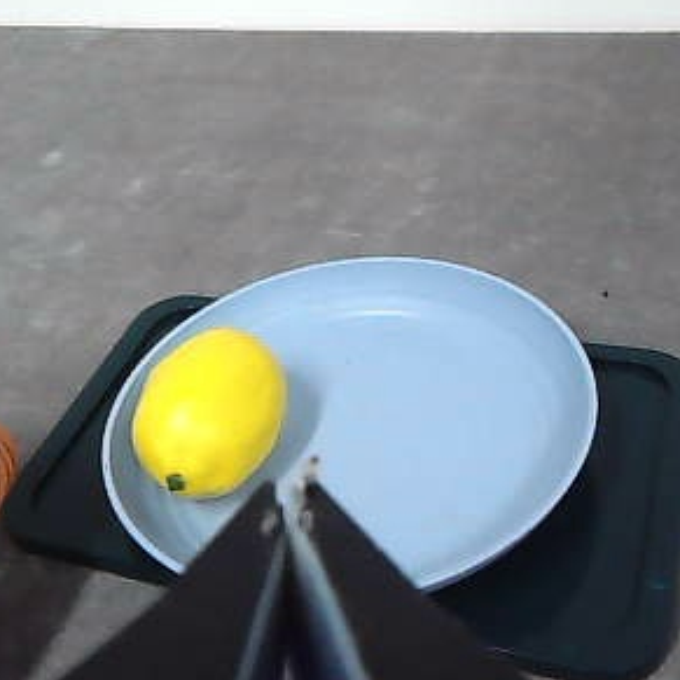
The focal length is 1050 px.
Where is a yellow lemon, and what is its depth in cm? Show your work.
Position in the image: (206, 426)
Edges: (150, 473), (269, 354)
Apparent span = √((269 − 150)² + (473 − 354)²) = 168 px
True span ≈ 6.7 cm
Distance = focal length × true span ÷ apparent span = 1050 × 6.7 ÷ 168 = 41.9 cm
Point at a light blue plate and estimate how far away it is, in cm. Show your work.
Position in the image: (440, 400)
Edges: (118, 400), (591, 436)
Apparent span = √((591 − 118)² + (436 − 400)²) = 474 px
True span ≈ 19.6 cm
Distance = focal length × true span ÷ apparent span = 1050 × 19.6 ÷ 474 = 43.4 cm
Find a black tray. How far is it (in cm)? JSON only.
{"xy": [580, 601], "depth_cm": 36.4}
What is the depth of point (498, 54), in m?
0.71
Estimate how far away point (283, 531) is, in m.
0.11
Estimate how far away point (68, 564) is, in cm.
42.2
